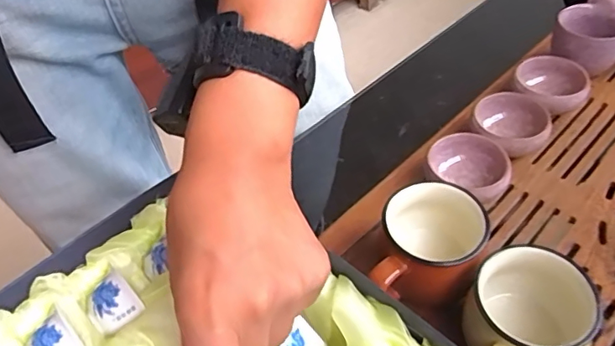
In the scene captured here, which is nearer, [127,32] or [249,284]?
[249,284]

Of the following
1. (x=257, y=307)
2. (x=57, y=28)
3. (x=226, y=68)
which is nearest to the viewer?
(x=257, y=307)

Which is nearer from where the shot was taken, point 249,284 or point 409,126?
point 249,284

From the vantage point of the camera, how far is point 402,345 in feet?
0.877

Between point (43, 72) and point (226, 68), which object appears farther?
point (43, 72)

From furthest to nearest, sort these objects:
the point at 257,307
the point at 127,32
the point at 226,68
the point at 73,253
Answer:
the point at 127,32
the point at 73,253
the point at 226,68
the point at 257,307

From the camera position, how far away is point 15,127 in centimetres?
39.2

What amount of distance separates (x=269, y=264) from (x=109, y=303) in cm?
13.1

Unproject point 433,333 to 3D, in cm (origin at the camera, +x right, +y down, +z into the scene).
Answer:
(6.5, 8.3, 26.2)

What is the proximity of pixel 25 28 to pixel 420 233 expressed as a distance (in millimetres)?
318

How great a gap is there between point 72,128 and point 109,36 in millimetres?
81

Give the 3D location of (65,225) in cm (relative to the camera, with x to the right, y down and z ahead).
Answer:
(-21.7, 4.8, 46.7)

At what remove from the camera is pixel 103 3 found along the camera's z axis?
15.06 inches

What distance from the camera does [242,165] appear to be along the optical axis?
25.0 centimetres

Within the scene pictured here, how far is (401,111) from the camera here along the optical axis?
20.64 inches

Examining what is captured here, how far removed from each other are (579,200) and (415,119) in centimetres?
16.8

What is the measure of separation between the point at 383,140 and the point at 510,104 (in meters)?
0.120

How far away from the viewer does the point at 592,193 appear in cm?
41.3

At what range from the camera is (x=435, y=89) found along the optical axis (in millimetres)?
532

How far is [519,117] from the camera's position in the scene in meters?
0.451

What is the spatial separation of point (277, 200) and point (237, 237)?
0.104 feet

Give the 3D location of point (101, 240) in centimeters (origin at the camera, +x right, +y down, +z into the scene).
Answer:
(-13.4, 4.4, 33.9)

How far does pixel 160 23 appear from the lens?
42.0 centimetres
